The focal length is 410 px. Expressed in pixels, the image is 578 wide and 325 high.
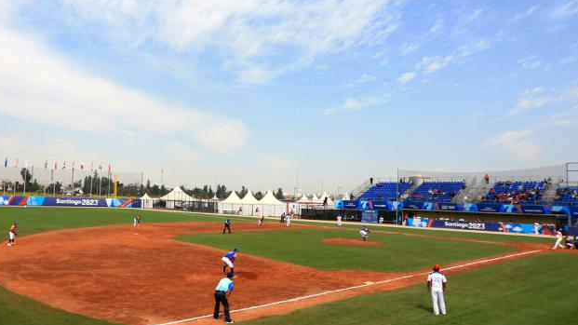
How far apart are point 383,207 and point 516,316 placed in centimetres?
5613

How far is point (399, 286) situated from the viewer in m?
19.9

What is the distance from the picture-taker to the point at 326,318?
45.9 feet

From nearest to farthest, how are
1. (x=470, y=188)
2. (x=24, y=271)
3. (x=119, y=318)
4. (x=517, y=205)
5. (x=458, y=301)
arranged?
(x=119, y=318)
(x=458, y=301)
(x=24, y=271)
(x=517, y=205)
(x=470, y=188)

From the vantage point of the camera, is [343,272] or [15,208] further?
[15,208]

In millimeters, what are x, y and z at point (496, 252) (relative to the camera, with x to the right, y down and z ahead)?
(16476, 7198, 33210)

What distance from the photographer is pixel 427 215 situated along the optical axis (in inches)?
2566

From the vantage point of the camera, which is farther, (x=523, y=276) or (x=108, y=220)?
(x=108, y=220)

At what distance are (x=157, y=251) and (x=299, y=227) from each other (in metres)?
28.6

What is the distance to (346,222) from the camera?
71170 mm

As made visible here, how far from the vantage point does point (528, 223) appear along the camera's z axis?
55.5m

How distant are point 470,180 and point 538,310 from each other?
57.4 m

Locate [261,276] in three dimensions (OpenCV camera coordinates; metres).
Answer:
(-1.51, 6.08, 21.99)

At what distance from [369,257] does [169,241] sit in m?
16.7

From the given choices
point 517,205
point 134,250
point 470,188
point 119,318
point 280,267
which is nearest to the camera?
point 119,318

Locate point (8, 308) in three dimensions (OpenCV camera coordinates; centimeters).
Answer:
(-980, 512, 1414)

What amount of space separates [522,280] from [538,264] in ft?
23.6

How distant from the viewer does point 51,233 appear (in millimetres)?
37317

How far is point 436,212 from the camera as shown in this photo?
6416cm

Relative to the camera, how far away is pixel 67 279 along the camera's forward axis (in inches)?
757

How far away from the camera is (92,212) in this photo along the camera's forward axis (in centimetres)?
7308

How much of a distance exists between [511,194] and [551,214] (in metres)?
8.94
